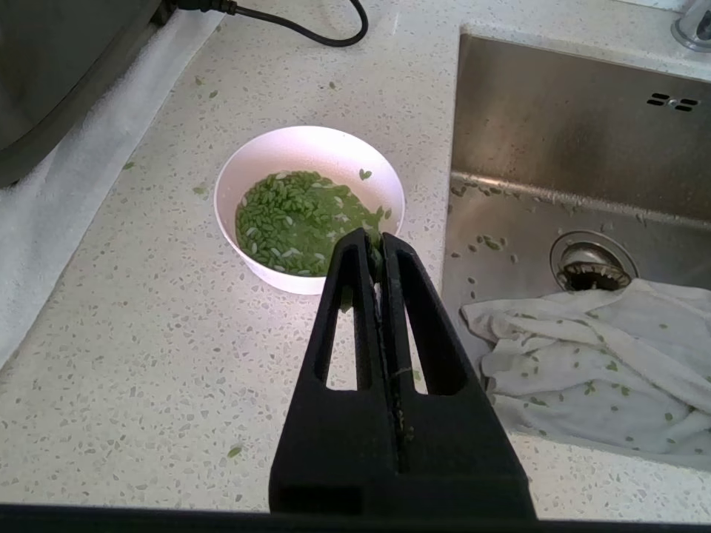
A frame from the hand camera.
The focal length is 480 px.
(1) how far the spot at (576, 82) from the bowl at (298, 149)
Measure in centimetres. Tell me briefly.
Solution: Straight line: 38.4 cm.
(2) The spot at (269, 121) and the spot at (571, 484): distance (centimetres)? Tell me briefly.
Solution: ~35.6 cm
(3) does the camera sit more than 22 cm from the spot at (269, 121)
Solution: Yes
